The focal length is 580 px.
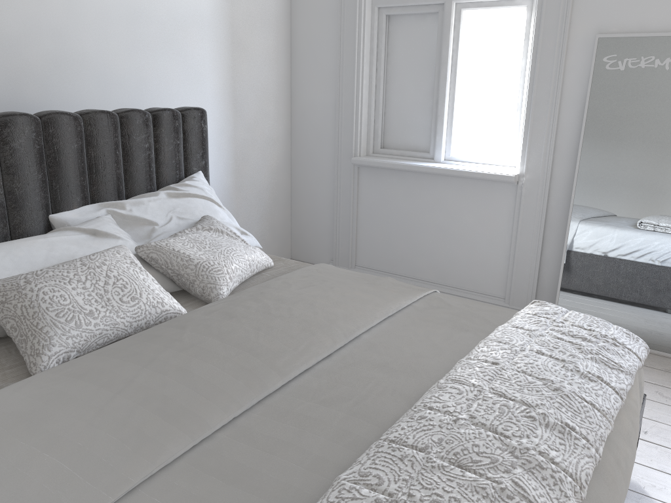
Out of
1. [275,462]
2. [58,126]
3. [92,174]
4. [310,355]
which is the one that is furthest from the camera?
[92,174]

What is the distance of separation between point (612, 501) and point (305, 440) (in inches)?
26.0

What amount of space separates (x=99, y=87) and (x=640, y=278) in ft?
9.42

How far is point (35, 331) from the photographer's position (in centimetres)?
157

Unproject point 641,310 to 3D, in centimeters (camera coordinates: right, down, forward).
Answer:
(156, 31, 297)

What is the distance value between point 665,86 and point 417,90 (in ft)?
4.66

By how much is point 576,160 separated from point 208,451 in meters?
2.59

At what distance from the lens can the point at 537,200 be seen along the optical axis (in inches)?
127

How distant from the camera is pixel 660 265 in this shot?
2888mm

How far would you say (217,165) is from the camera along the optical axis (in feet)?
11.9

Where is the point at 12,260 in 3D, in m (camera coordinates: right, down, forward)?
(-1.07, 0.04, 1.91)

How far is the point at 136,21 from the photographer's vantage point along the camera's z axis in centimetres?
297

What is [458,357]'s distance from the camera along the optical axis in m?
1.63

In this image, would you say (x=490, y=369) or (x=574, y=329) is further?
(x=574, y=329)

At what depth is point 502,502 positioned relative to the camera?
1.02 meters

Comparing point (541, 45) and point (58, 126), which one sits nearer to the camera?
point (58, 126)

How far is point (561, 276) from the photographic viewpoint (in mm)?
3166

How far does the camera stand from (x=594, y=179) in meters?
3.00

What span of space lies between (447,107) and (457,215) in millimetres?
658

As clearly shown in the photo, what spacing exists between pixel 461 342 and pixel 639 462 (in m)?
0.94

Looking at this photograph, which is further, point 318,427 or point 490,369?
point 490,369

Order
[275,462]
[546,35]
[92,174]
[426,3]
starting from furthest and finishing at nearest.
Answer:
[426,3]
[546,35]
[92,174]
[275,462]

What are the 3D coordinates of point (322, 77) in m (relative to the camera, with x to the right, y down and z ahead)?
(-0.09, -1.15, 3.89)
